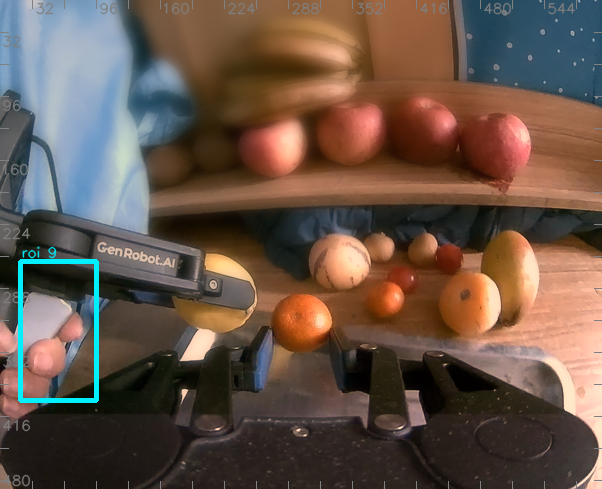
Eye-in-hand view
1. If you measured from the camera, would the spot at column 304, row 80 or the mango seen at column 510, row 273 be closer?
mango seen at column 510, row 273
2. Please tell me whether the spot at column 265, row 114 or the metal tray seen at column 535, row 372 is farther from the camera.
spot at column 265, row 114
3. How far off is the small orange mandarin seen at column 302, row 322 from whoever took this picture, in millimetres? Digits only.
133
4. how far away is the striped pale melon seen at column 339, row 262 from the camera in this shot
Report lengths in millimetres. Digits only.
241
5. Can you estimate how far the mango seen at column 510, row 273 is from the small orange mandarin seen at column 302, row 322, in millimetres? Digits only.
167
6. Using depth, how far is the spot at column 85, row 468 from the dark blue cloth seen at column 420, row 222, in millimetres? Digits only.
287
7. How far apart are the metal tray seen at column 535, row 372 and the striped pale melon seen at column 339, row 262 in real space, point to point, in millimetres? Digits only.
177
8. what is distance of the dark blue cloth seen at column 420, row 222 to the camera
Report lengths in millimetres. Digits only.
270
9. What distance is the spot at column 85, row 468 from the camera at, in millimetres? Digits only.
32
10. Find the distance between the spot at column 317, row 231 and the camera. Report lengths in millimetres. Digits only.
274
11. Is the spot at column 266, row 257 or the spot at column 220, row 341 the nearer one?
spot at column 220, row 341
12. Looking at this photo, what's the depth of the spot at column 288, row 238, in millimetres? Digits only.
279
